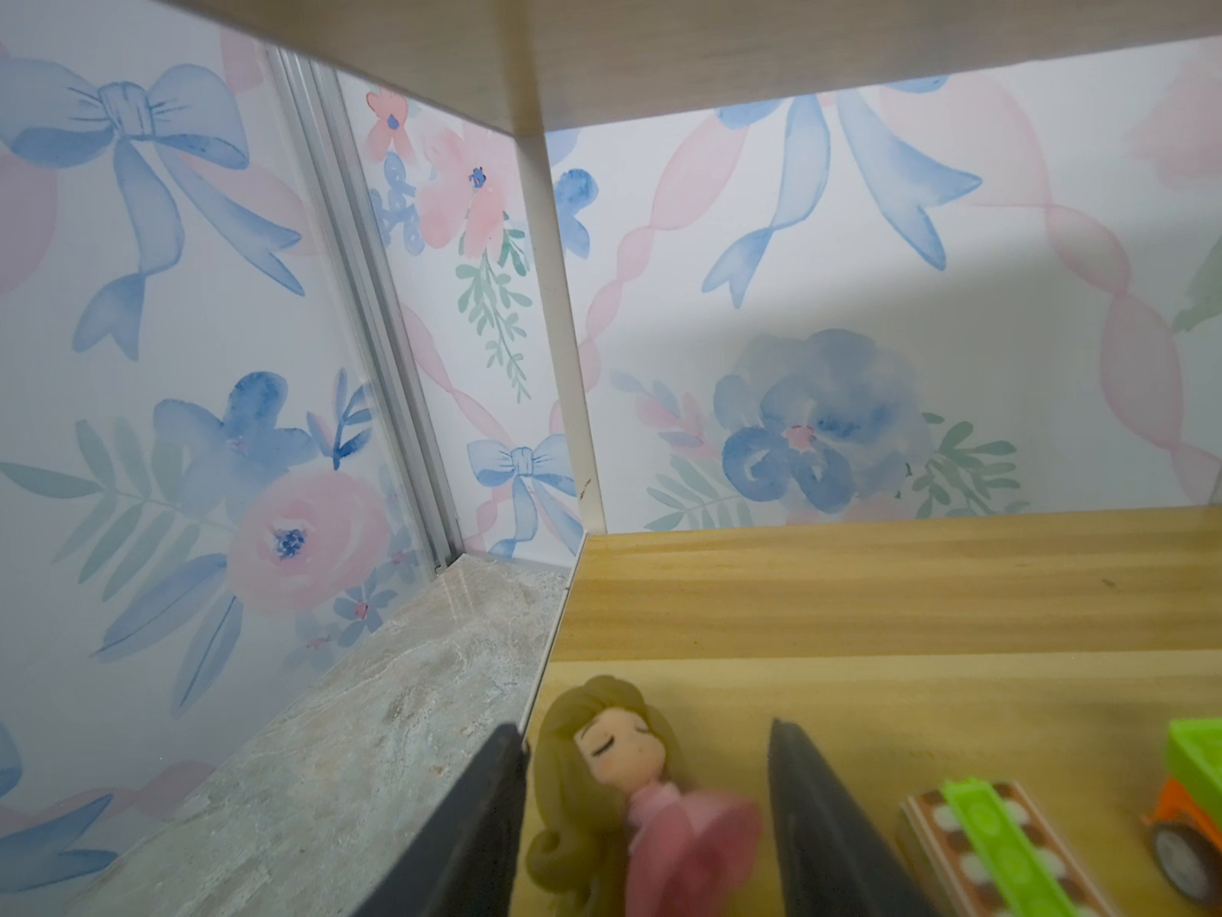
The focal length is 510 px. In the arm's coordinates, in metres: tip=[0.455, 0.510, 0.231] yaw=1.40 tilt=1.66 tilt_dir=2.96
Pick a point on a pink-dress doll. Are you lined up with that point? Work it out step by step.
Pink-dress doll: pixel (626, 793)
Where the gripper would land if it went straight down: (651, 831)
Gap right in the image ≈ -0.005 m
Gap up in the image ≈ 0.010 m
Image right, in the arm's axes = (cos(yaw), sin(yaw)) = (cos(1.40), sin(1.40)) = (0.170, 0.985)
Image up, in the arm's axes = (-sin(yaw), cos(yaw)) = (-0.985, 0.170)
Move = gap right · image right + gap up · image up = -0.005 · (0.170, 0.985) + 0.010 · (-0.985, 0.170) = (-0.011, -0.003) m
New position = tip + move = (0.455, 0.510) + (-0.011, -0.003) = (0.444, 0.507) m
Distance to move = √((-0.011)² + (-0.003)²) = 0.011 m
Lined up (within 0.02 m)? 0.011 < 0.02, so yes
